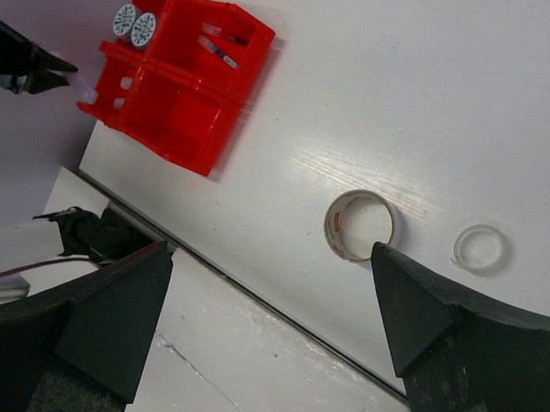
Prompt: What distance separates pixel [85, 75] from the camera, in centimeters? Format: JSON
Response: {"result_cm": 73.8}

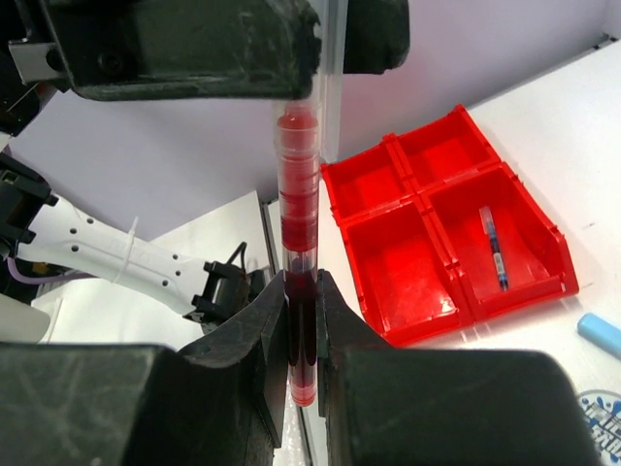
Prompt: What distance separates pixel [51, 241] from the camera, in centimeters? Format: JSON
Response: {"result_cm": 39.0}

